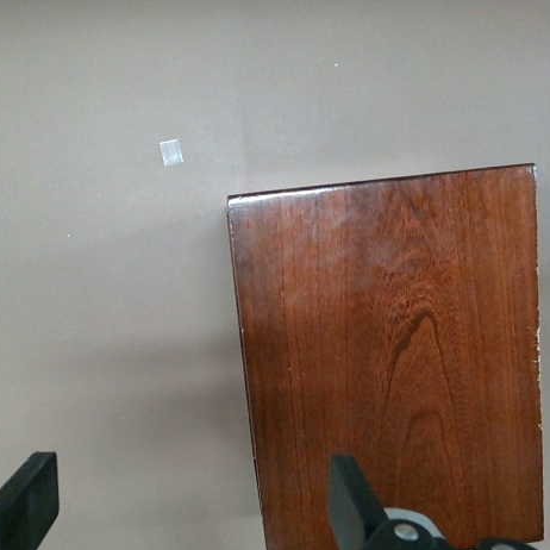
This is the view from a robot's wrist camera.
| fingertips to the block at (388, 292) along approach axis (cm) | 22.7 |
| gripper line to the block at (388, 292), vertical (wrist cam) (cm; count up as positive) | 4.1 |
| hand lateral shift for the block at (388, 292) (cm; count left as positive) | -14.8 |
